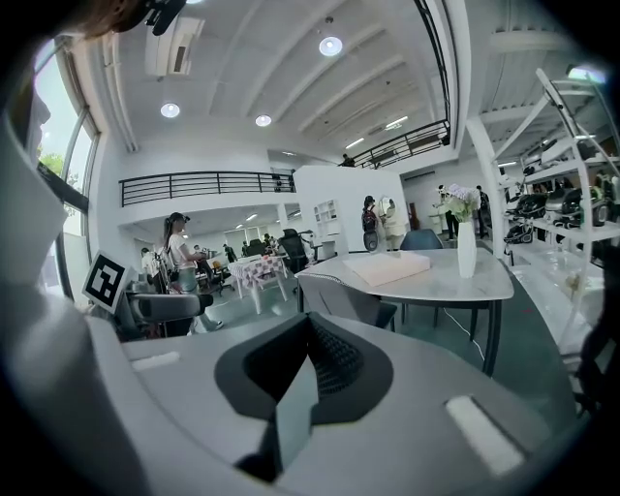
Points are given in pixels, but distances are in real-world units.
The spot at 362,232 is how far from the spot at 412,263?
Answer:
3.86 metres
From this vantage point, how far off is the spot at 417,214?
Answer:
4.56 metres
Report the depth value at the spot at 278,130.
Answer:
5.81 metres
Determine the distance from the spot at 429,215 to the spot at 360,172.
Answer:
2.87 metres
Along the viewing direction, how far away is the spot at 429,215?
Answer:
4.20 metres
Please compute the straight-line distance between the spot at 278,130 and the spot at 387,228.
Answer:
6.48 metres
